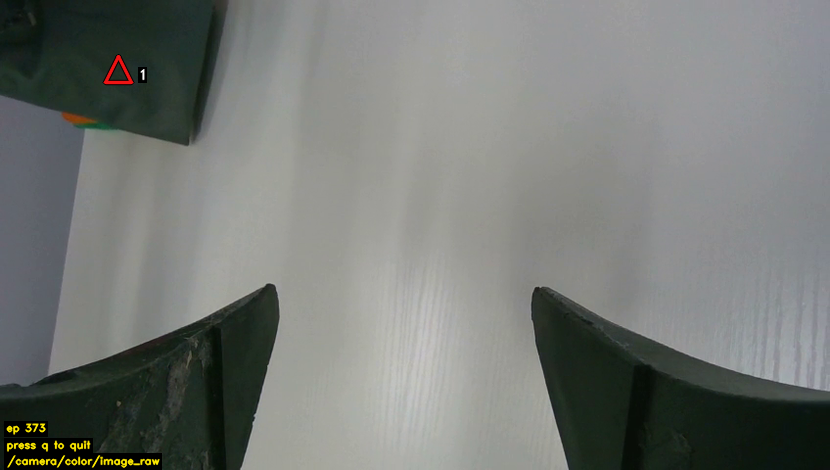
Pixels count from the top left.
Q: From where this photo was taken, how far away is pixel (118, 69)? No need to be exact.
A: 42cm
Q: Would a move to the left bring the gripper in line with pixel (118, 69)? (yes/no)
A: yes
